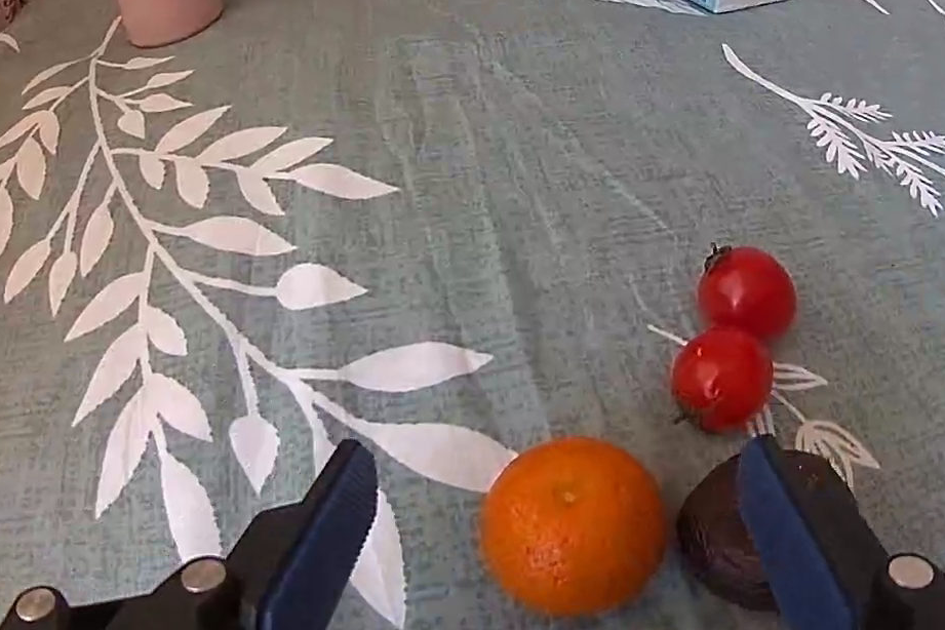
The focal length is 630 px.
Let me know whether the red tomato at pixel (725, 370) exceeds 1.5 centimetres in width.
Yes
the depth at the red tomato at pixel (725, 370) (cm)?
15 centimetres
